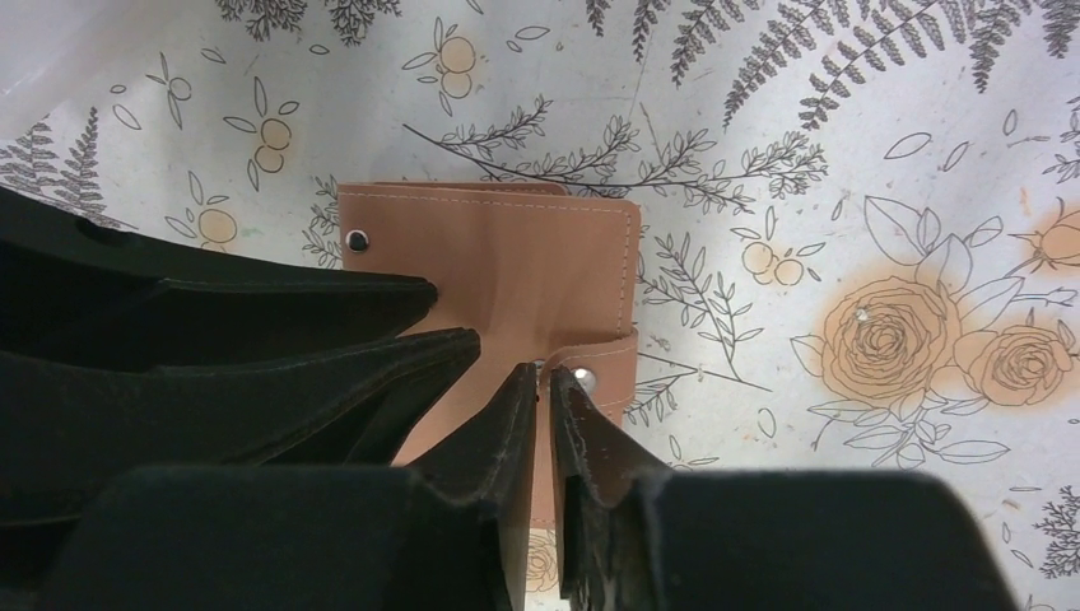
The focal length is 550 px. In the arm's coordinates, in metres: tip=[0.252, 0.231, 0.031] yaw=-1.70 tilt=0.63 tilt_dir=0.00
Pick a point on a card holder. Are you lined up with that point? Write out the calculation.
Card holder: pixel (522, 248)
Where the gripper would land if lowered vertically: (546, 365)
Offset right in the picture ~ -0.006 m
Offset up in the picture ~ 0.033 m
Picture right, in the arm's axes = (cos(yaw), sin(yaw)) = (cos(-1.70), sin(-1.70)) = (-0.129, -0.992)
Picture up, in the arm's axes = (-sin(yaw), cos(yaw)) = (0.992, -0.129)
Move = offset right * picture right + offset up * picture up = -0.006 * (-0.129, -0.992) + 0.033 * (0.992, -0.129) = (0.034, 0.002) m
Target = tip + move = (0.252, 0.231) + (0.034, 0.002) = (0.286, 0.233) m
Distance to move = sqrt(0.034**2 + 0.002**2) = 0.034 m
Lined up (within 0.02 m)? 0.034 >= 0.02, so no
